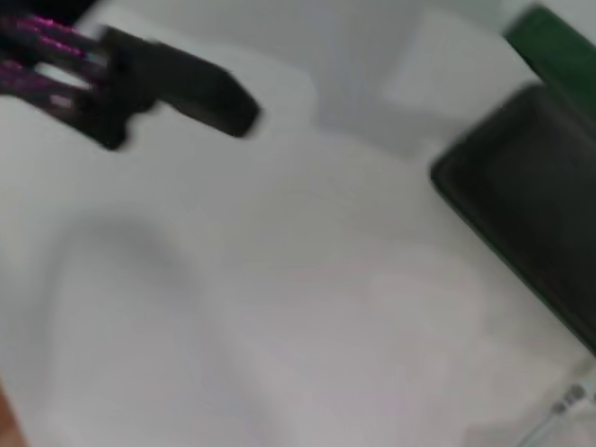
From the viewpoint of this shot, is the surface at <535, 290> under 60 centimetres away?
yes
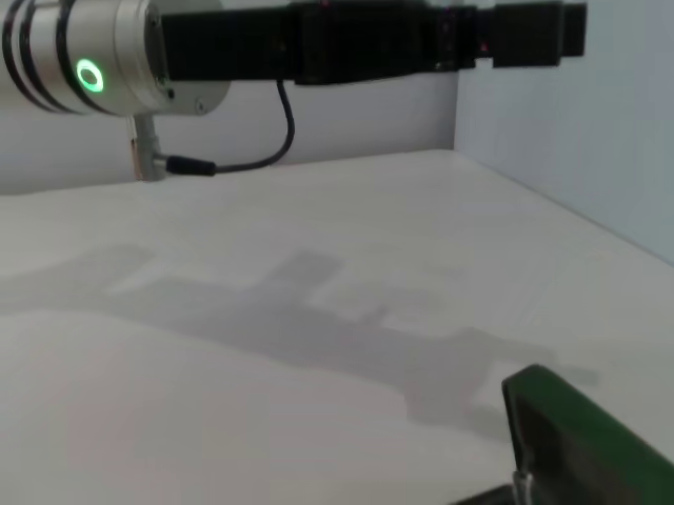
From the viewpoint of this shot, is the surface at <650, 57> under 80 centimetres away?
yes
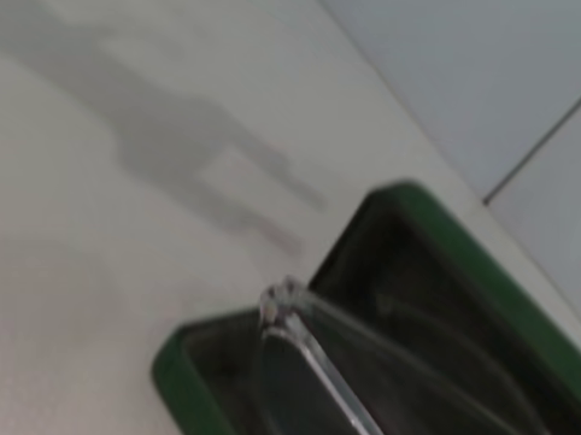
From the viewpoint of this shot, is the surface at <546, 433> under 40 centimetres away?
yes
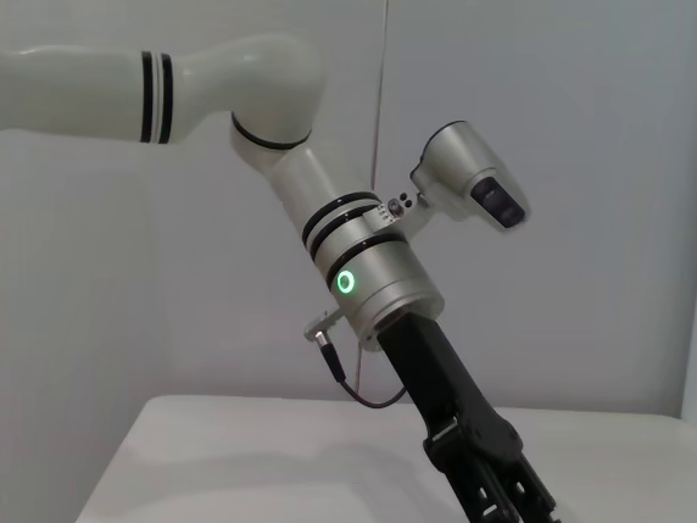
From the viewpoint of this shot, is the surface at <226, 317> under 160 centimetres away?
yes
